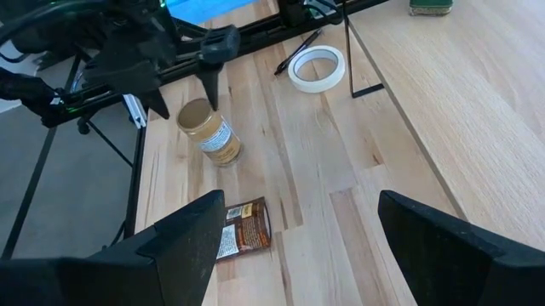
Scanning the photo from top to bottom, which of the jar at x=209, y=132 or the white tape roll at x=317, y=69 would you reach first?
the white tape roll

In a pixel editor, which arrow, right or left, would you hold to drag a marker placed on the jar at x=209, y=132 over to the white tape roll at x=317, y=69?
right

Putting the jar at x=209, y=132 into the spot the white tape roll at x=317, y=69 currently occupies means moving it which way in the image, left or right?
right

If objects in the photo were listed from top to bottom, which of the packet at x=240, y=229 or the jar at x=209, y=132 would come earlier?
the jar

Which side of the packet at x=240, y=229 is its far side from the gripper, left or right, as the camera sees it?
left

